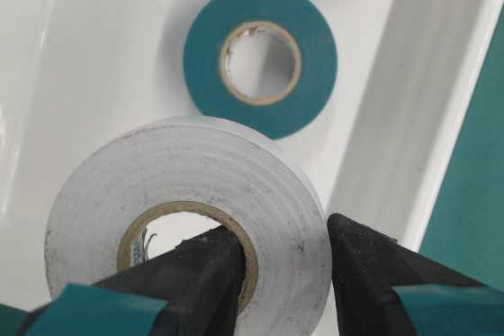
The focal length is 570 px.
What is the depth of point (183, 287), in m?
0.10
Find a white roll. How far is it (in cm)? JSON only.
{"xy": [211, 164], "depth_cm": 13.3}
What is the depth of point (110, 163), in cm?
13.2
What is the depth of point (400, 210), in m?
0.27
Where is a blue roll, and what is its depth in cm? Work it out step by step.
Pixel: (276, 119)
Edges: (184, 69), (336, 69)
Size in pixels = 336 − 184 = 152 px
Actual size ≈ 7.0 cm
Distance from the camera = focal length × actual size / size in pixels = 570 × 7.0 / 152 = 26.2 cm
